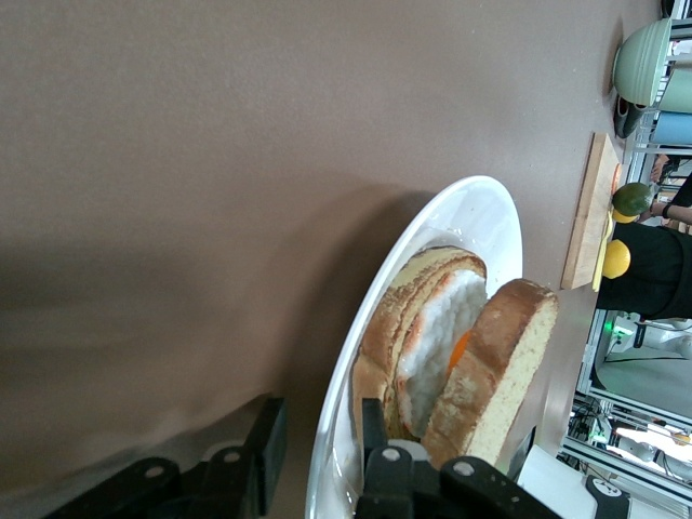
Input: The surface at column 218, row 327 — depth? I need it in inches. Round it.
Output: Approx. 5 in
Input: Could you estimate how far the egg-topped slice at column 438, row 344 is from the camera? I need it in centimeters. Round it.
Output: Approx. 20 cm
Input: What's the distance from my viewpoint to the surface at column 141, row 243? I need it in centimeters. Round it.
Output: Approx. 11 cm
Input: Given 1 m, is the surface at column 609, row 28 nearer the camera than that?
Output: Yep
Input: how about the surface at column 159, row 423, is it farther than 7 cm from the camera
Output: Yep
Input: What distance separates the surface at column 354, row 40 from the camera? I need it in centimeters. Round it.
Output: Approx. 16 cm
